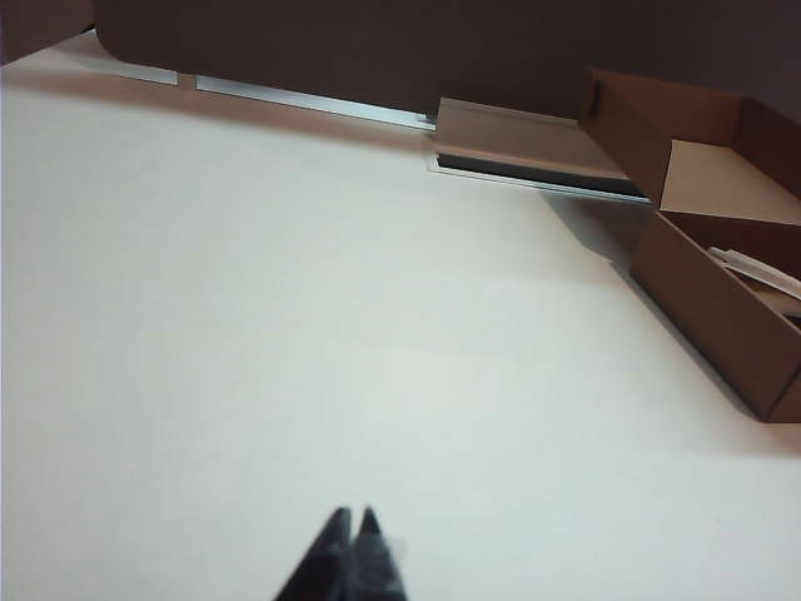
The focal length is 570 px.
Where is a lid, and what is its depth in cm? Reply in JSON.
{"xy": [724, 179], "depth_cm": 59.5}
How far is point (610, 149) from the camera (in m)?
0.562
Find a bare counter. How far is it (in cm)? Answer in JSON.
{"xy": [313, 313], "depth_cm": 38.0}
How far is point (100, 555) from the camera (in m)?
0.223
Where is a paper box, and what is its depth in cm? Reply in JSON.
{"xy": [715, 313], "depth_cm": 40.5}
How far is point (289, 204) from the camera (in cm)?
51.1
